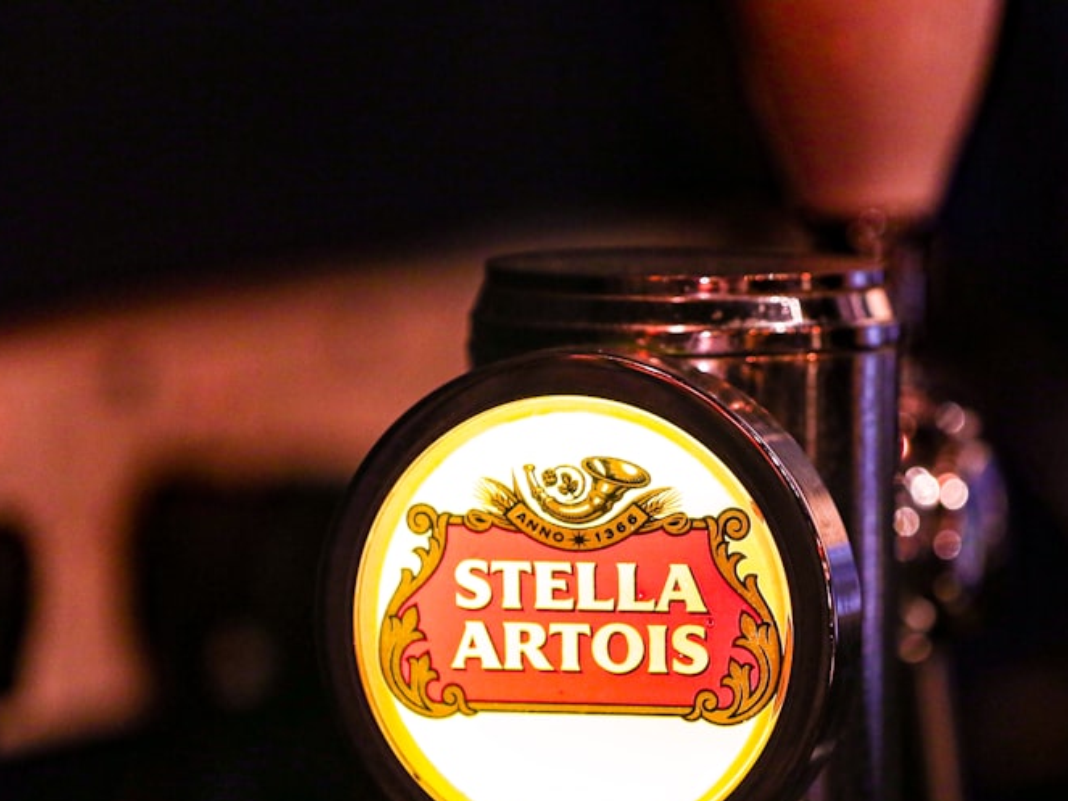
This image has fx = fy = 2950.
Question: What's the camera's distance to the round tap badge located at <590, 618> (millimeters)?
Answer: Around 513 millimeters.

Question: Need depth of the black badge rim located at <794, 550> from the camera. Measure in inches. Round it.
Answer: Around 20 inches.

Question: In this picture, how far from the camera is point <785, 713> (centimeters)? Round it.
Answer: Around 50 centimeters.

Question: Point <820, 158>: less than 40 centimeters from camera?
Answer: Nope.

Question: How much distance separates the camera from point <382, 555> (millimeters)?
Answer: Around 517 millimeters.

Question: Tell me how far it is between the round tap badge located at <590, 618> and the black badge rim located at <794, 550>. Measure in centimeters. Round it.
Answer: Around 4 centimeters.

